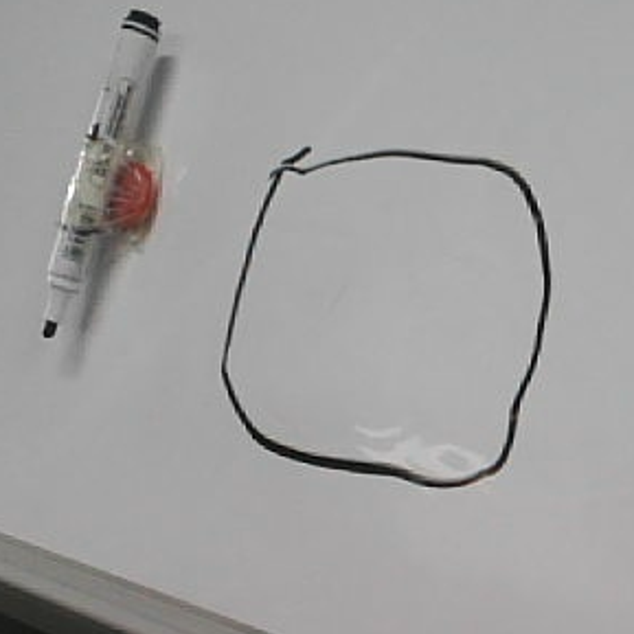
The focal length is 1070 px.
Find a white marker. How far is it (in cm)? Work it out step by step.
Location: (84, 207)
Edge pixels: (50, 335), (143, 11)
Span in pixels = √((143 − 50)² + (335 − 11)²) = 337 px
Real span ≈ 13.9 cm
Depth = focal length × real span ÷ span in pixels = 1070 × 13.9 ÷ 337 = 44.1 cm
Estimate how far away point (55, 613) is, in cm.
46.6
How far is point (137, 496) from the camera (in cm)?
43.8
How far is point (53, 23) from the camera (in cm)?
50.1
